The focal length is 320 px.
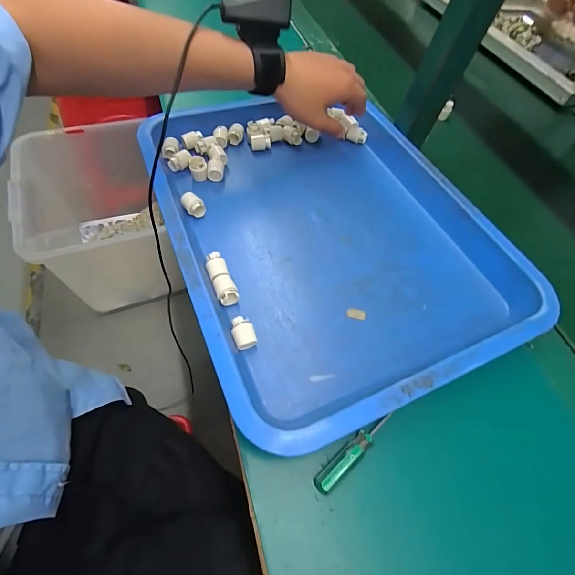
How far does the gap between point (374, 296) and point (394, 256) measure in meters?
0.064

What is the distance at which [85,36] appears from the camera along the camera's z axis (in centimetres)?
27.7

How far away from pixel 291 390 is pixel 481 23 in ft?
1.415

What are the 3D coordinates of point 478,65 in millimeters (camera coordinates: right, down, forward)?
(428, -499, 723)

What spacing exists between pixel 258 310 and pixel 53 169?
1038 mm

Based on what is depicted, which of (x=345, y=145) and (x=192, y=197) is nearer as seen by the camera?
(x=192, y=197)

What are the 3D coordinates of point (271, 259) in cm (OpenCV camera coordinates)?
(-1.8, -3.0, 35.4)

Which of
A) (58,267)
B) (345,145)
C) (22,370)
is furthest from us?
(58,267)

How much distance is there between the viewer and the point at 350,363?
31.2 centimetres

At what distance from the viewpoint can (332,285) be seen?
1.139 feet

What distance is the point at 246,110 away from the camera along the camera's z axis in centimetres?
44.9

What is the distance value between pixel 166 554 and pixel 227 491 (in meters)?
0.078

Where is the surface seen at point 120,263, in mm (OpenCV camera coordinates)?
(-546, -78, 1043)

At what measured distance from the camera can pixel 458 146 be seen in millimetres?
550

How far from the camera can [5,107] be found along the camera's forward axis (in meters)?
0.243

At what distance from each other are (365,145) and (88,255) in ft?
3.013

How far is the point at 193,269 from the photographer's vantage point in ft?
0.991

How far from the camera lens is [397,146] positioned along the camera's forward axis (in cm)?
44.9

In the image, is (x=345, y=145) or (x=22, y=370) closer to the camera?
(x=22, y=370)

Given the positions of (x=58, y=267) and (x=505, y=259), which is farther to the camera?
(x=58, y=267)

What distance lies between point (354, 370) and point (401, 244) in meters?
0.171

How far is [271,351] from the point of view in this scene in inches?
12.13

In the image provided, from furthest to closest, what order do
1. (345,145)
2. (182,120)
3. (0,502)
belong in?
(345,145) → (182,120) → (0,502)
